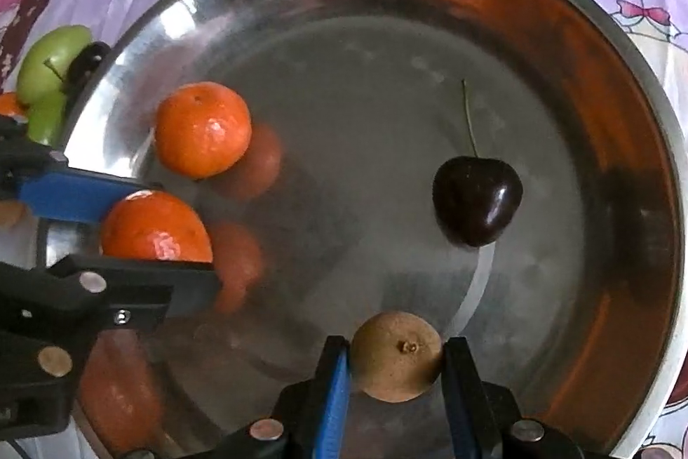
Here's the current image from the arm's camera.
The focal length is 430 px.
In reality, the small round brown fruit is 2.4 cm wide.
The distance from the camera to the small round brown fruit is 10.7 cm.
